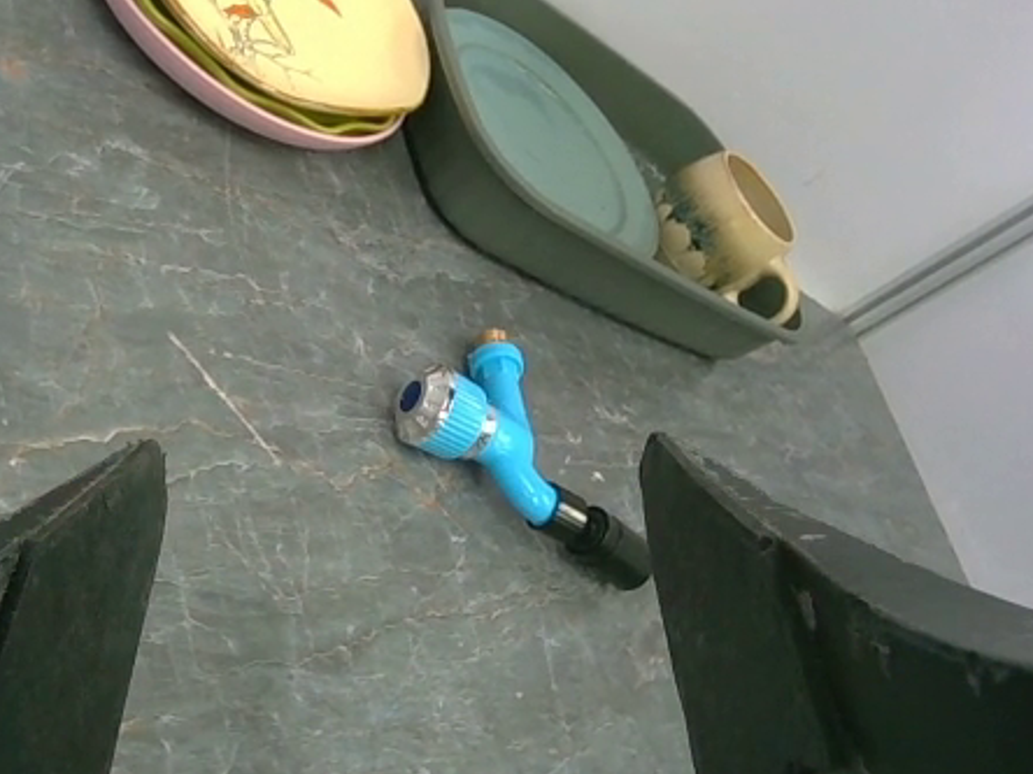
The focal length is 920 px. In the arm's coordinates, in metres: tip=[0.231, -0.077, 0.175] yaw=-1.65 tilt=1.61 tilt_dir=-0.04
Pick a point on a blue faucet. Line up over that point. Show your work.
Blue faucet: pixel (452, 417)
Where the gripper would land: (18, 748)
Offset right in the image ~ 0.130 m
Offset up in the image ~ 0.159 m
Image right, in the arm's axes = (cos(yaw), sin(yaw)) = (cos(-1.65), sin(-1.65)) = (-0.079, -0.997)
Image up, in the arm's axes = (-sin(yaw), cos(yaw)) = (0.997, -0.079)
Move = offset right * image right + offset up * image up = 0.130 * (-0.079, -0.997) + 0.159 * (0.997, -0.079) = (0.148, -0.142) m
Goal = tip + move = (0.231, -0.077) + (0.148, -0.142) = (0.379, -0.219) m
Distance to move = sqrt(0.148**2 + (-0.142)**2) = 0.205 m
Lined up to begin with (within 0.02 m)? 0.205 >= 0.02, so no
